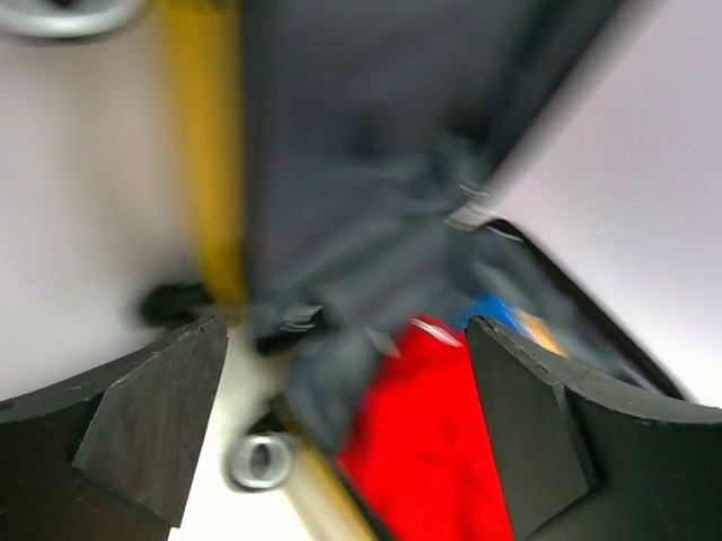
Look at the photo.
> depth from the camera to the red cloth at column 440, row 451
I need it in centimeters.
42.2 centimeters
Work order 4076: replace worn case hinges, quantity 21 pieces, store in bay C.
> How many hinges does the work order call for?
21 pieces
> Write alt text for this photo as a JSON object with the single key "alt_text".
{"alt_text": "Blurry view between two dark gripper fingers of an open, grey-lined case with yellow edges, holding a red cloth-like item."}
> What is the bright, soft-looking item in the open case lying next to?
The red item is lying next to something blue and orange inside the case.
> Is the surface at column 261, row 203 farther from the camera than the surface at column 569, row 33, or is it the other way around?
the surface at column 569, row 33
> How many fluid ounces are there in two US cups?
16 fluid ounces
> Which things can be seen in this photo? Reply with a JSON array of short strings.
["open case with dark grey lining and yellow edges", "red cloth-like item", "blue and orange item", "round metal fittings", "two dark gripper fingers", "pale surface"]
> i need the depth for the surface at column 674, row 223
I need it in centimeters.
60.2 centimeters
